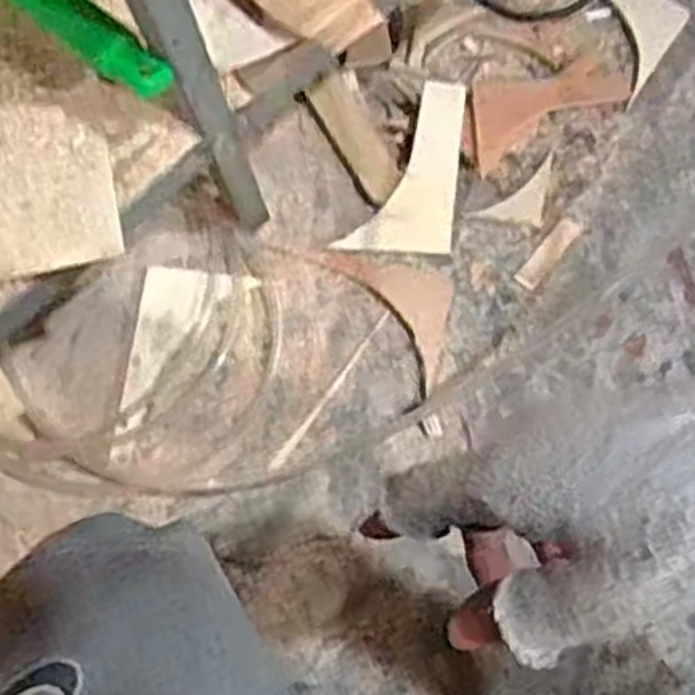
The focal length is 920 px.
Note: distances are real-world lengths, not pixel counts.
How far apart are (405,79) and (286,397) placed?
283 millimetres

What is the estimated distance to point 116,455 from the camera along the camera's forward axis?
685 millimetres

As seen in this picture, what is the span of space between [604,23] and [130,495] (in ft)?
1.803

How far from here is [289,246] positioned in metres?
0.727

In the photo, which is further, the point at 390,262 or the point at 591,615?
the point at 390,262

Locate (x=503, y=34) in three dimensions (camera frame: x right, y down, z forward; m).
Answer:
(0.134, -0.270, 0.767)

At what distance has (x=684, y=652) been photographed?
24.73 inches

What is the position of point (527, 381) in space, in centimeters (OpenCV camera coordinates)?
(13.6, 2.5, 69.2)

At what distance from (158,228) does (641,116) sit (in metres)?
0.410

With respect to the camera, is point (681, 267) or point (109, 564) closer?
point (109, 564)

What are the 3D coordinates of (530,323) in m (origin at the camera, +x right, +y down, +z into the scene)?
(0.142, -0.019, 0.702)

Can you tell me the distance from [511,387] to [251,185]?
245 millimetres

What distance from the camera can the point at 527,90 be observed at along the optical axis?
2.460 feet

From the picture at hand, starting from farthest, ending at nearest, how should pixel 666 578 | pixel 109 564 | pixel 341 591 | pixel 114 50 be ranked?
pixel 341 591 → pixel 114 50 → pixel 109 564 → pixel 666 578

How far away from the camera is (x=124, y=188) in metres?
0.555

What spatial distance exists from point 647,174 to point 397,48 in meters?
0.234

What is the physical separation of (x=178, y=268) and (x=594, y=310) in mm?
325

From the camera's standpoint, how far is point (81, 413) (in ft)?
2.279

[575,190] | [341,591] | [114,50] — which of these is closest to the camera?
[114,50]

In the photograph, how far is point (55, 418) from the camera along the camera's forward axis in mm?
695

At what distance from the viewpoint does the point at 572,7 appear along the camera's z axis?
77.5 cm

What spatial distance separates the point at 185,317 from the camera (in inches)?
27.99
